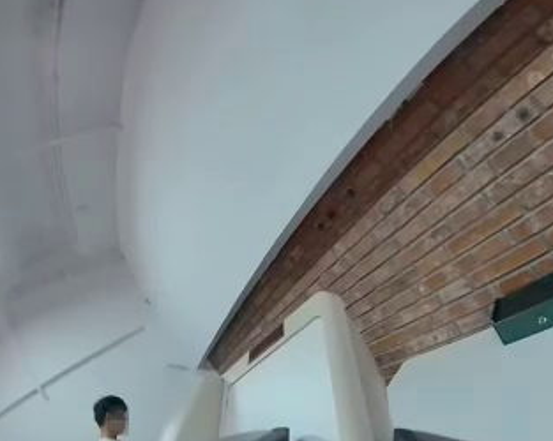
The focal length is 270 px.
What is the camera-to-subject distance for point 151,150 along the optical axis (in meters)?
1.722

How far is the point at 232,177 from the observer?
3.757 ft

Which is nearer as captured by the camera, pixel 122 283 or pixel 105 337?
pixel 105 337

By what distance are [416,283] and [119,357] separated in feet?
9.774

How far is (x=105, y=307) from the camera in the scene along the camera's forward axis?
8.995ft

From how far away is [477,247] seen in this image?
0.618m

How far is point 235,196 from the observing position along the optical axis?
116.1 cm

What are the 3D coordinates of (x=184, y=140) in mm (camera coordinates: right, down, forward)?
(-453, -404, 1372)

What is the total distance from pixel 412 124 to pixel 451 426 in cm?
80.1

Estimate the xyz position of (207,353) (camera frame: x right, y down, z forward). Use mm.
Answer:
(-660, 1148, 2201)

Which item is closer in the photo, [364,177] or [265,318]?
[364,177]

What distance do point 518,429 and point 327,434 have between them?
509 millimetres

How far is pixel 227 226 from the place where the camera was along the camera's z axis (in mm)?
1269

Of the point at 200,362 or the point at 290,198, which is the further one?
the point at 200,362

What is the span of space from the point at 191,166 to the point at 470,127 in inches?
46.82

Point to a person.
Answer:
(112, 424)

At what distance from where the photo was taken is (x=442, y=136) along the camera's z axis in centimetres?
65.7

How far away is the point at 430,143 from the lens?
0.687 m
